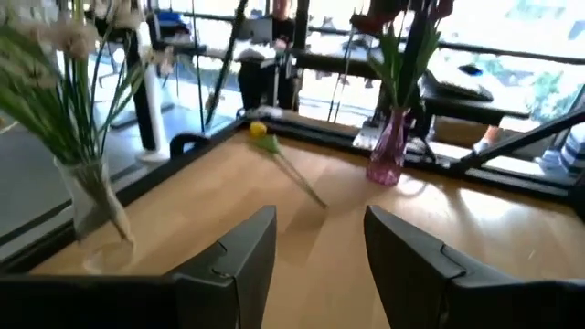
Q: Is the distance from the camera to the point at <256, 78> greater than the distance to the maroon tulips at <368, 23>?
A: yes
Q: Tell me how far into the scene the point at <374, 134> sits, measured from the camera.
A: 743 mm
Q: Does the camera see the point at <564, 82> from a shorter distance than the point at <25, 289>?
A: no
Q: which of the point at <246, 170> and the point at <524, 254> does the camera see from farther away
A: the point at <246, 170>
